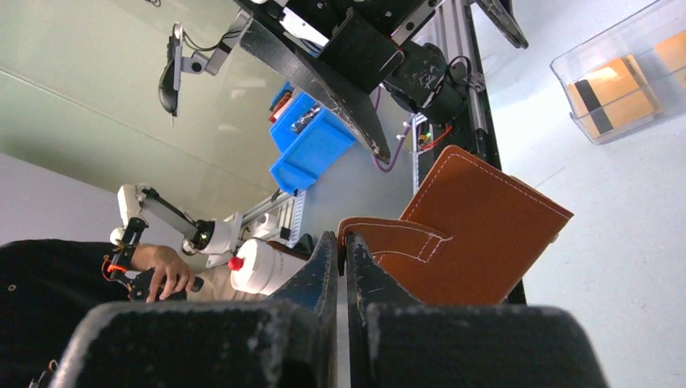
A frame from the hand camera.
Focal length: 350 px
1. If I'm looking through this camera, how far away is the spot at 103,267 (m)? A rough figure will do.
~0.89 meters
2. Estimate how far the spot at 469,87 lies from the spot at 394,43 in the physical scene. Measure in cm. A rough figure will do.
~37 centimeters
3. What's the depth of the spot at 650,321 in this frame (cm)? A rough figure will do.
~30 centimeters
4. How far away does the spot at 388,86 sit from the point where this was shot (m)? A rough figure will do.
~0.52 meters
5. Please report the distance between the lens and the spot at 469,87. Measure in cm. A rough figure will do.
~57 centimeters
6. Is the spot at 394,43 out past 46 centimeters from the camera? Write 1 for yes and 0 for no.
0
